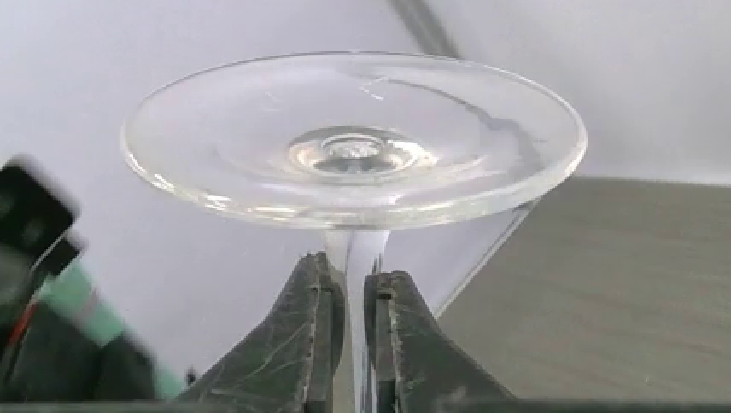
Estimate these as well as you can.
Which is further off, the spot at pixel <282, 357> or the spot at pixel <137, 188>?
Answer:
spot at pixel <137, 188>
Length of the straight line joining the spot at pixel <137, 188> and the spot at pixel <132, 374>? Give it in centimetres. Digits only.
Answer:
45.3
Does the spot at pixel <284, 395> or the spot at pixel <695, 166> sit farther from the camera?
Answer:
spot at pixel <695, 166>
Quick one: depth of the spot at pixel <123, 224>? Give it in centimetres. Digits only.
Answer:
73.5
